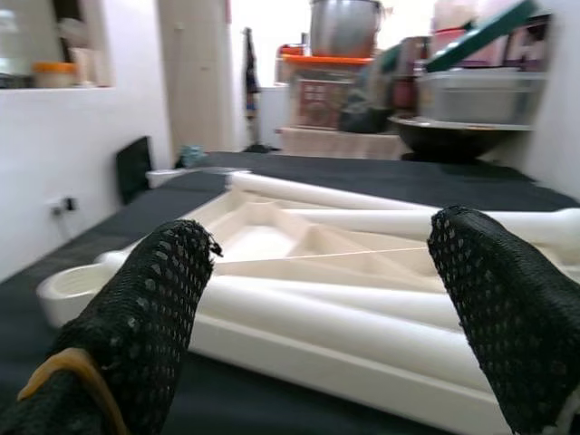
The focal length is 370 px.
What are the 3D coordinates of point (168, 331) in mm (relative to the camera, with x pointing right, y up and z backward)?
(-24, -23, -72)

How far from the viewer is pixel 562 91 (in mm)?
875

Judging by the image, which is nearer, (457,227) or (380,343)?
(457,227)

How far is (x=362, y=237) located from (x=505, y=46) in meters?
1.004

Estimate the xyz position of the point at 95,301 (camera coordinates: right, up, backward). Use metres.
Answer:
(-0.035, -0.016, -0.065)

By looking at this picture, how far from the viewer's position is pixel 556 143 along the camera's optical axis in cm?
86.6

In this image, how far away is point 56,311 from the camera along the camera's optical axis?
0.300 metres

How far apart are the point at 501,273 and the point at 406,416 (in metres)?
0.200

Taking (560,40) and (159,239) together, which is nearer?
(159,239)

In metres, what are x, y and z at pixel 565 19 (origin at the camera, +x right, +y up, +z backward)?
(0.675, 0.474, -0.896)

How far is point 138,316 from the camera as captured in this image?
6.3 centimetres

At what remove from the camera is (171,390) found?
7.3 centimetres

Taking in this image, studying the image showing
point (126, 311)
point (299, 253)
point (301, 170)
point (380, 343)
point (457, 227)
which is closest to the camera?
point (126, 311)

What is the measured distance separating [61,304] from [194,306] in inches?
10.67

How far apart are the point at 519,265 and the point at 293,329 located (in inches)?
7.86

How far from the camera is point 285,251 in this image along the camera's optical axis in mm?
443

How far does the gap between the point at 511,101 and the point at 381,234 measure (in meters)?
0.765

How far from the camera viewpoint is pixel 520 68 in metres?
0.973

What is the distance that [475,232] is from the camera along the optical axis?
0.261ft

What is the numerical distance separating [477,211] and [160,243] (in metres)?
0.077

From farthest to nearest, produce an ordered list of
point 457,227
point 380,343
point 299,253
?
1. point 299,253
2. point 380,343
3. point 457,227

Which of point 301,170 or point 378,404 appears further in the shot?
point 301,170

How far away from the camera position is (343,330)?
0.240 meters
